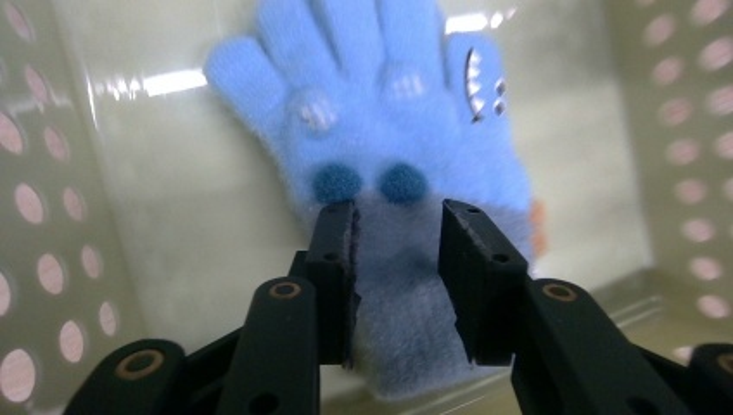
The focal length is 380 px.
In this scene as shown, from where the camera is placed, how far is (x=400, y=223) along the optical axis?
97 mm

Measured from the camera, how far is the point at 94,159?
11.3cm

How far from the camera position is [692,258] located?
5.69 inches

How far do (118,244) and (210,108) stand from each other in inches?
2.04

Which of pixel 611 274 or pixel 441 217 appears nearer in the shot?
pixel 441 217

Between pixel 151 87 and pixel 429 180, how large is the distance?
0.09 meters

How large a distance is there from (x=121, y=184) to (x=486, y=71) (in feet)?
0.40

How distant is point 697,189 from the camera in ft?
0.45

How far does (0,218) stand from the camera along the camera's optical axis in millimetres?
71

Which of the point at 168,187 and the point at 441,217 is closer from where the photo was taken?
the point at 441,217

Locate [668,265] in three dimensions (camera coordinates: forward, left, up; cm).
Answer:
(15.4, -12.5, -2.4)

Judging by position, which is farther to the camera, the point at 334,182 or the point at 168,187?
the point at 168,187

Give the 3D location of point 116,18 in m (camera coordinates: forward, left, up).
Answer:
(0.116, 0.078, 0.059)

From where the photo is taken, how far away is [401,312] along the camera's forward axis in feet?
0.31

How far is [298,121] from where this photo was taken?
0.10m

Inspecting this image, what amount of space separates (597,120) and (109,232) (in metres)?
0.19

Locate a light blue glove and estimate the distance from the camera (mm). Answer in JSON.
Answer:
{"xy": [389, 146], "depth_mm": 100}

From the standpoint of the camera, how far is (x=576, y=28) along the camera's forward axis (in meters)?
0.15
